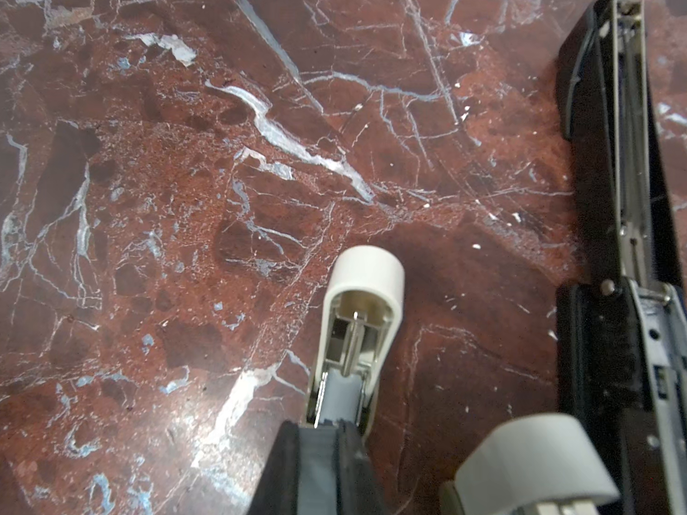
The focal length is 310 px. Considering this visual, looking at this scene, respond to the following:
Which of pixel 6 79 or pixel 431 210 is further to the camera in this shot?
pixel 6 79

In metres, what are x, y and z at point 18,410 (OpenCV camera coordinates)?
(-0.158, 0.070, 0.137)

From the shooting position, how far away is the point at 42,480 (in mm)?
130

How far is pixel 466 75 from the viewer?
191mm

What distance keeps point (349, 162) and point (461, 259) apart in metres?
0.075

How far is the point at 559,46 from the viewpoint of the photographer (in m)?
0.196

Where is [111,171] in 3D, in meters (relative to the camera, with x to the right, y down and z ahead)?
(-0.137, -0.047, 0.172)

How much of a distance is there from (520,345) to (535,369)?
1.1 centimetres

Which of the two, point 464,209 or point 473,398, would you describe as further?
point 464,209

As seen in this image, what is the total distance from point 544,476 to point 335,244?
0.371 ft

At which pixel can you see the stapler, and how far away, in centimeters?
[620,246], 13.7 centimeters

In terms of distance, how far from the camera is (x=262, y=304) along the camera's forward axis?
0.502 feet

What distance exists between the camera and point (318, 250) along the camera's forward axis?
6.34 inches

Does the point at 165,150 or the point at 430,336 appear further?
the point at 165,150

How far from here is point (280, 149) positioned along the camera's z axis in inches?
6.95

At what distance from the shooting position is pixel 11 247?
6.24 inches

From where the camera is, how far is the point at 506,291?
0.157 metres

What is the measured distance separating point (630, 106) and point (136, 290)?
0.813 ft
